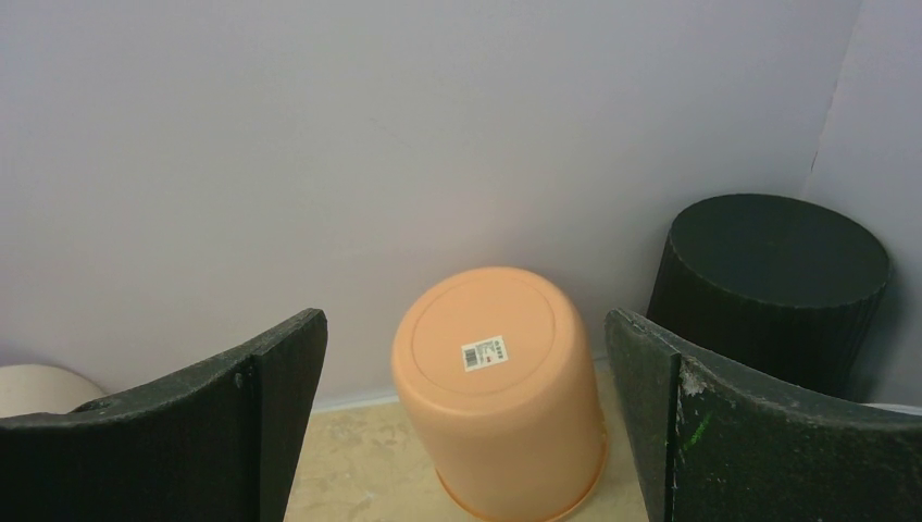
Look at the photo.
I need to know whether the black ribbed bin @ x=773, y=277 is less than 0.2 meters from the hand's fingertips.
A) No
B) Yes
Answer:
A
